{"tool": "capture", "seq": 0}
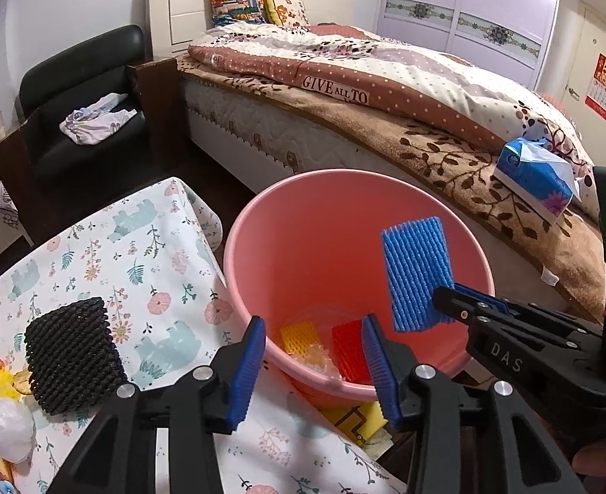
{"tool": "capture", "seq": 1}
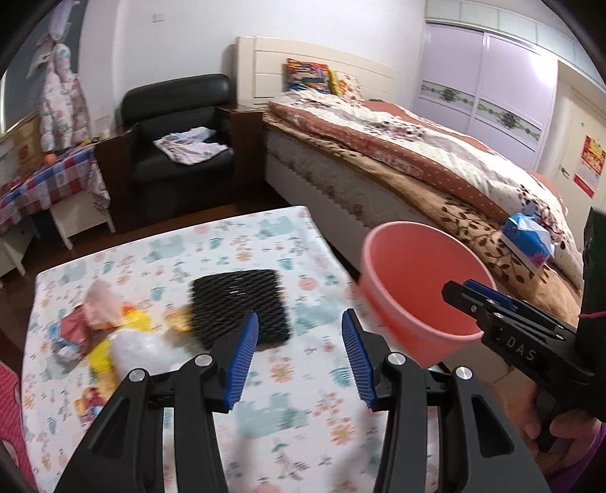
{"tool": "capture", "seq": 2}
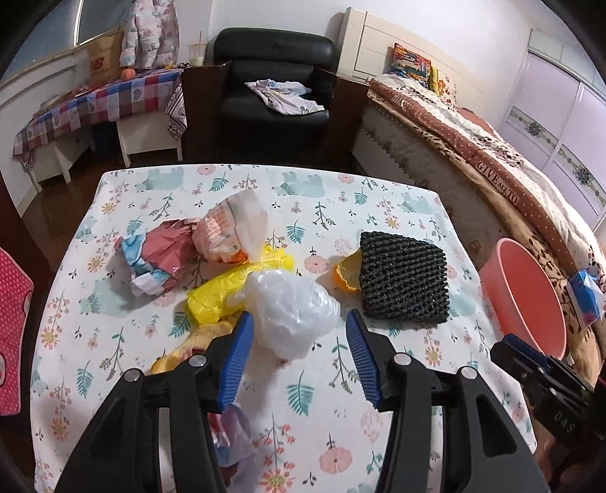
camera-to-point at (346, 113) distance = 1017 millimeters.
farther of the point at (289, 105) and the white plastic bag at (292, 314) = The point at (289, 105).
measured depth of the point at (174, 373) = 65 millimeters.
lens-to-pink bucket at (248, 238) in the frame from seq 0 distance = 219 millimeters.
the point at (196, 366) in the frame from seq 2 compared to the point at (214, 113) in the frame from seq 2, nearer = The point at (196, 366) in the frame from seq 2.
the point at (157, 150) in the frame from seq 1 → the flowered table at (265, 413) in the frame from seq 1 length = 1335 millimeters.
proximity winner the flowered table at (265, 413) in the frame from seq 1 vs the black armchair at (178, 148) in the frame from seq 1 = The flowered table.
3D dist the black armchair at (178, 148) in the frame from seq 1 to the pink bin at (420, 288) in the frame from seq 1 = 1190 millimeters.
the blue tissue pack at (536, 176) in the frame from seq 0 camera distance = 272 millimeters.
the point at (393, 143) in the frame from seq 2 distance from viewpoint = 890 millimeters.
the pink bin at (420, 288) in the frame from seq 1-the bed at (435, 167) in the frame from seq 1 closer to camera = The pink bin.
